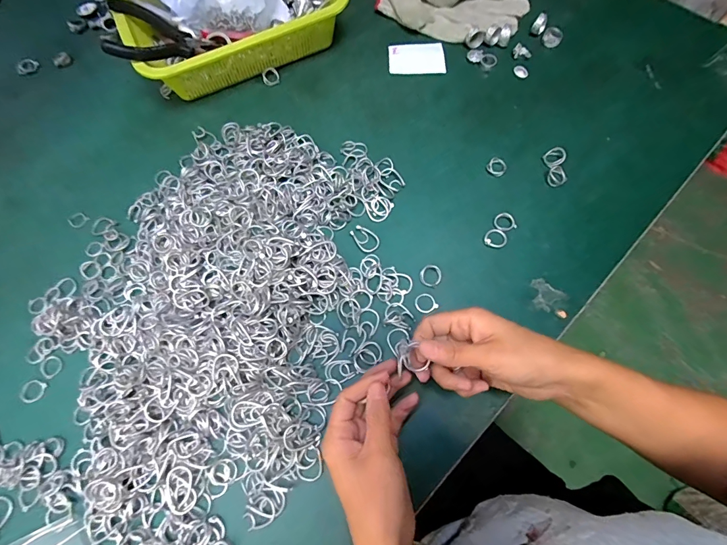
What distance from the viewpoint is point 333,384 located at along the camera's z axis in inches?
14.75

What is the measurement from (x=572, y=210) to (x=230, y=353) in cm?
39.5

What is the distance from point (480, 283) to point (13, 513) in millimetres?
487

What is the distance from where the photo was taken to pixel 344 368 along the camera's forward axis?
0.380 m

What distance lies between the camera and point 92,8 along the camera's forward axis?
575 millimetres

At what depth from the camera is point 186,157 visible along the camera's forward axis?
18.76 inches

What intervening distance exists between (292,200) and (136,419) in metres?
0.259

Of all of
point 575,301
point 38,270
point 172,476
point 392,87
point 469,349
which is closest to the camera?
point 469,349

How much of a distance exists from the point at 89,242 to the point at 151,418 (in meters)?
0.223

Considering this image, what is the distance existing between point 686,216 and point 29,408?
64.49 inches

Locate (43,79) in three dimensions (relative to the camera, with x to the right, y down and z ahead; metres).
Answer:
(-0.431, -0.261, 0.525)

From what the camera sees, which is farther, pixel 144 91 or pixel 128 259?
pixel 144 91

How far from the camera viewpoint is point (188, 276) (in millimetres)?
403

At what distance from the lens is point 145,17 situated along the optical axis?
0.478 m

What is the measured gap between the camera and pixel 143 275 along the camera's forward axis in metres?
0.417

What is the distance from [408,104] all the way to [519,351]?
357 mm

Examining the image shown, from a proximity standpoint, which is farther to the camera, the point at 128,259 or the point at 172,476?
the point at 128,259

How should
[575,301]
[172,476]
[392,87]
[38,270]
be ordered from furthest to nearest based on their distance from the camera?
1. [392,87]
2. [38,270]
3. [575,301]
4. [172,476]

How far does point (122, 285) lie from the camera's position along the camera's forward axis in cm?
41.9

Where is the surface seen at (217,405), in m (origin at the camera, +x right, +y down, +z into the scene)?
(-0.139, 0.127, 0.371)

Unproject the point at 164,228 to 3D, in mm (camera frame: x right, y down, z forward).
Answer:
(-221, -49, 432)

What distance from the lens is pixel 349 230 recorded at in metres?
0.434

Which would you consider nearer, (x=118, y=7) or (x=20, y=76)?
(x=118, y=7)
